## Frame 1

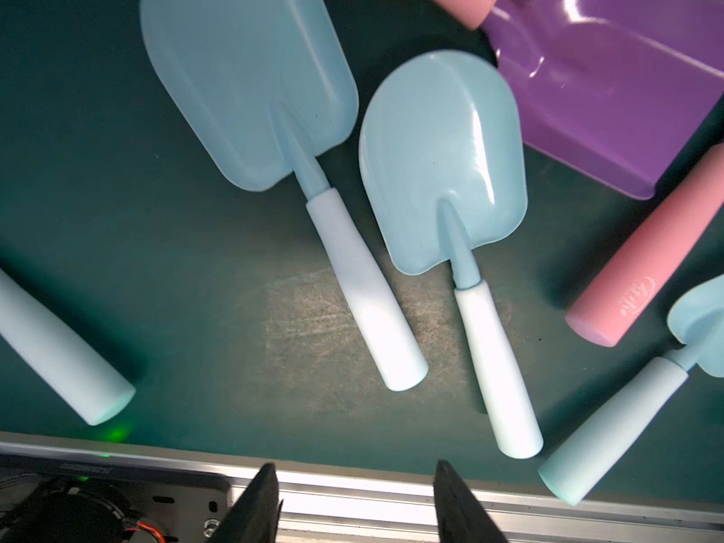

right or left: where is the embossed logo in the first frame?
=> Right
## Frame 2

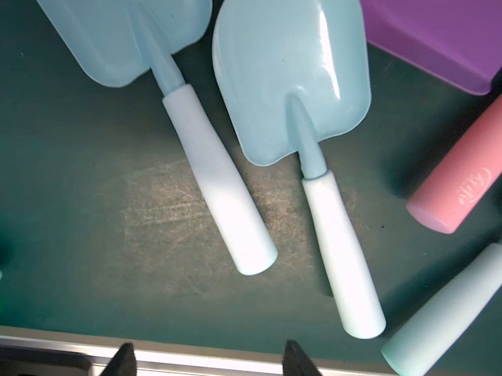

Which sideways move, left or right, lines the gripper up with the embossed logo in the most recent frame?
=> Right
